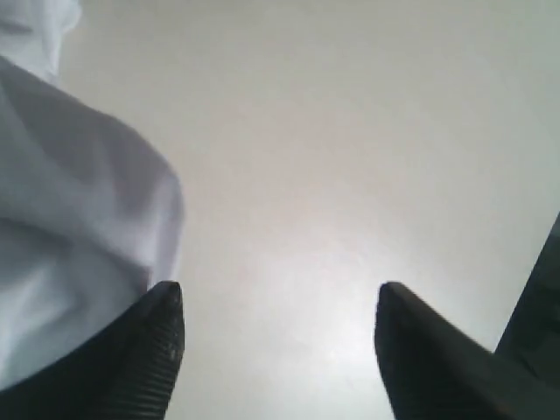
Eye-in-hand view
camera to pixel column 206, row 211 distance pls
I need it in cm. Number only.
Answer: 30
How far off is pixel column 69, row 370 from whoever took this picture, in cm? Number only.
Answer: 7
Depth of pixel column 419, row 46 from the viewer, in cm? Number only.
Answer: 37
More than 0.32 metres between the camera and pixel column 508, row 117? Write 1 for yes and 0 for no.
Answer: 1
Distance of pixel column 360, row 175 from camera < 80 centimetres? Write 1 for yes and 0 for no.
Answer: 1
